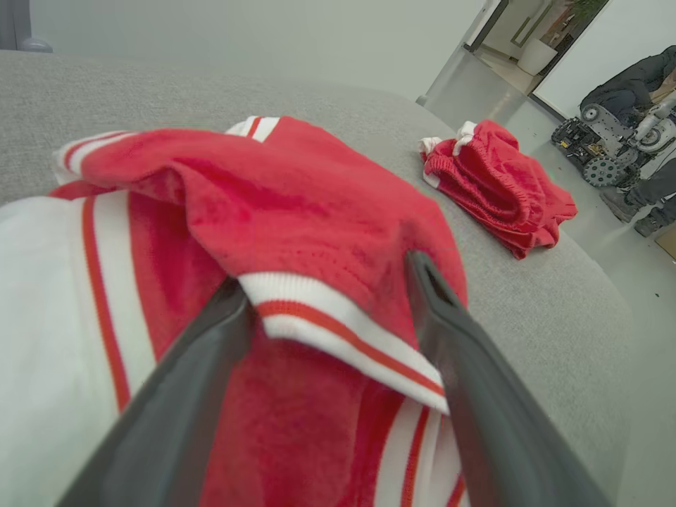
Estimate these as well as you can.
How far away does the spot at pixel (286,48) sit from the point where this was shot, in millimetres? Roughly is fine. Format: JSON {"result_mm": 661}
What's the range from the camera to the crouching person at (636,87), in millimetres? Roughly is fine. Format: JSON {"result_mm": 2193}
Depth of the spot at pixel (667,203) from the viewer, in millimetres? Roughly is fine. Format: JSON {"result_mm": 2123}
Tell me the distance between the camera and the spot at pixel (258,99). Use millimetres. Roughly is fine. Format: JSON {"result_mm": 296}
